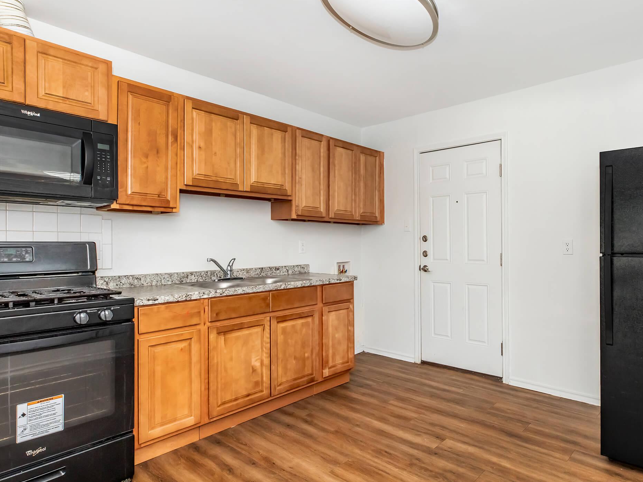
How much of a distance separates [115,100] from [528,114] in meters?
3.02

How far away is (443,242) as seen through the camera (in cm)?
394

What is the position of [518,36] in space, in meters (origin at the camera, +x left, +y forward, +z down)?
(-1.23, 2.53, -1.27)

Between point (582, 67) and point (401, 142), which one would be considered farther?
point (401, 142)

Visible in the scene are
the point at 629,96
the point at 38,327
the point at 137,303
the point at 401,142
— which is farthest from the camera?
the point at 401,142

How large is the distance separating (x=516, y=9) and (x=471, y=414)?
8.44 feet

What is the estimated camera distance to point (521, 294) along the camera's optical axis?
3376 mm

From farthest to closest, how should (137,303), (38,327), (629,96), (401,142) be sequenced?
(401,142)
(629,96)
(137,303)
(38,327)

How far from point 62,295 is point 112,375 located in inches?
17.8

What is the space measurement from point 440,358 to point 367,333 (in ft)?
2.96

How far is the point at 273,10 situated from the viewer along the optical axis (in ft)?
7.72

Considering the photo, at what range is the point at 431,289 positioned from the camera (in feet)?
13.2

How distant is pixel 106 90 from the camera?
94.3 inches

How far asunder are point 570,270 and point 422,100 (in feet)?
6.32

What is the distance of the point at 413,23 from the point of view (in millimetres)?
2112

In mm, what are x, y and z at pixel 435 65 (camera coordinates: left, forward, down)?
(-830, 2970, -1264)

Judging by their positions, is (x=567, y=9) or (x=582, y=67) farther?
(x=582, y=67)

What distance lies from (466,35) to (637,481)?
8.69ft

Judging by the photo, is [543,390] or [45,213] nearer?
[45,213]

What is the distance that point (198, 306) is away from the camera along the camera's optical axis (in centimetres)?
253

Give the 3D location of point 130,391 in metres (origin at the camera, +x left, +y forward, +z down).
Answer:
(0.96, 2.18, 0.76)

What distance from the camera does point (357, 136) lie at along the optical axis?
4.67 meters

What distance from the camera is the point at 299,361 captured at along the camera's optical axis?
3131 millimetres
